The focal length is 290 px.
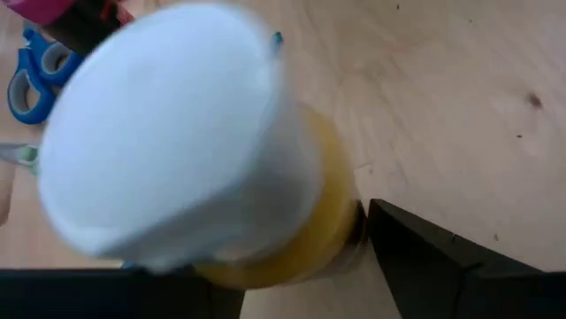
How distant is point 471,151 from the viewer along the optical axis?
0.347 ft

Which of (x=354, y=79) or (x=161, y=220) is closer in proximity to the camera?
(x=161, y=220)

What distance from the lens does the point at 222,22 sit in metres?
0.047

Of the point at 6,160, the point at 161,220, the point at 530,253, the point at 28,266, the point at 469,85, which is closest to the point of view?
the point at 161,220

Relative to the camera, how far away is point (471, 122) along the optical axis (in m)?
0.109

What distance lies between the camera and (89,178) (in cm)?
4.4

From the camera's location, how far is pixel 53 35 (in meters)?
0.129

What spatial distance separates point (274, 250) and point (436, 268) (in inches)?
1.52

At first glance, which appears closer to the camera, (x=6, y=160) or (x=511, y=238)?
(x=511, y=238)

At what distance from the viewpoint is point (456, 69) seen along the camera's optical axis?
0.385ft

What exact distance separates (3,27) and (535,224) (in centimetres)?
46.4

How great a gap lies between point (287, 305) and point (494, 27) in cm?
14.2

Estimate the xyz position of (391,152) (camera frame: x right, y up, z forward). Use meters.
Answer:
(0.044, 0.003, 0.117)

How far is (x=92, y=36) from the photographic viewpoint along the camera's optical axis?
13.3 cm

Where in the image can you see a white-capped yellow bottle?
[203, 177]

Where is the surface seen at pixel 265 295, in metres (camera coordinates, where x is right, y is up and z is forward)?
(-0.008, -0.055, 0.116)

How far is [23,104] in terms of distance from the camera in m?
0.231

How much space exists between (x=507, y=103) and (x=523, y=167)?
25 mm
